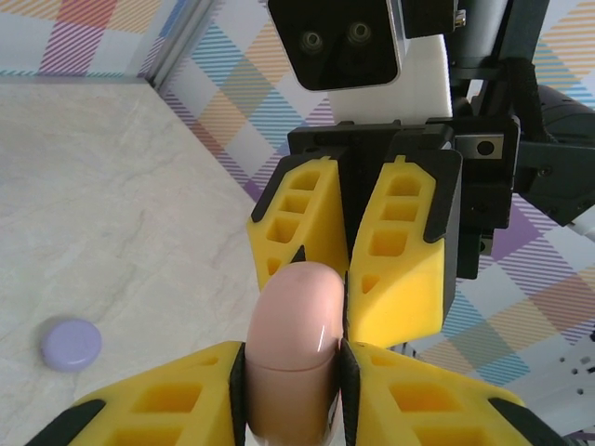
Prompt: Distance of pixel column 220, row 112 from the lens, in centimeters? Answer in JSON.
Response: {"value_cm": 77.2}

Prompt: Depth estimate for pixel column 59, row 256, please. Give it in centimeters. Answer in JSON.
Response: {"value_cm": 39.4}

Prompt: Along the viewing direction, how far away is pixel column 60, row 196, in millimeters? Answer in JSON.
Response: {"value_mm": 440}

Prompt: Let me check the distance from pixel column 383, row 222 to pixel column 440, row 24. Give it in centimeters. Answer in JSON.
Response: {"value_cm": 7.2}

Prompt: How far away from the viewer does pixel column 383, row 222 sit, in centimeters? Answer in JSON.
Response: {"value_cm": 11.5}

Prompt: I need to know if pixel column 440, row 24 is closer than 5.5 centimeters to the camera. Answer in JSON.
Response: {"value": false}

